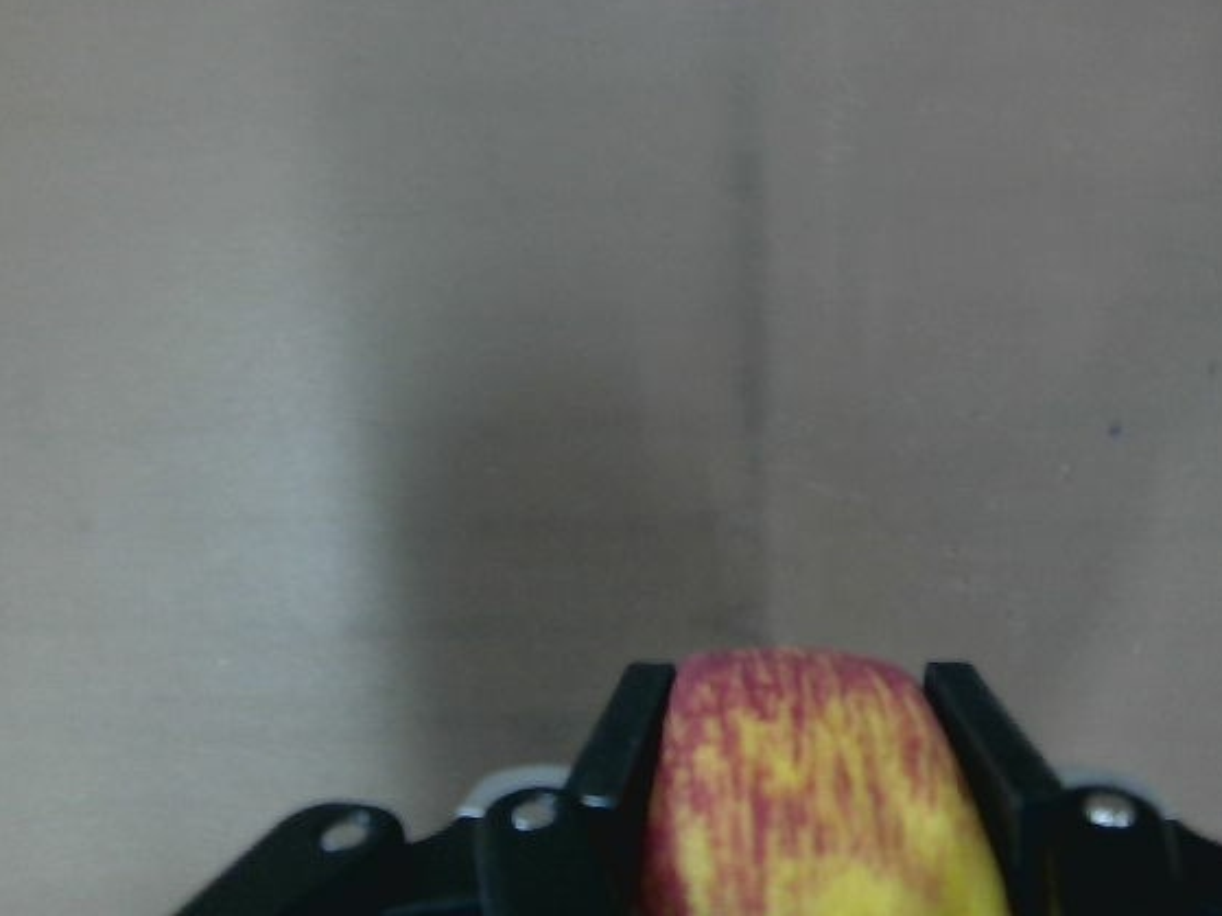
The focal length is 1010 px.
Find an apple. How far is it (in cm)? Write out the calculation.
Location: (812, 794)
Endpoints: (656, 782), (962, 782)
Apparent size = 962 − 656 = 306 px
True size ≈ 3.7 cm
Depth = focal length × true size ÷ apparent size = 1010 × 3.7 ÷ 306 = 12.2 cm
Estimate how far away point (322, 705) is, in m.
0.180
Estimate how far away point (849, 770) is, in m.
0.117
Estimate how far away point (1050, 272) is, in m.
0.158
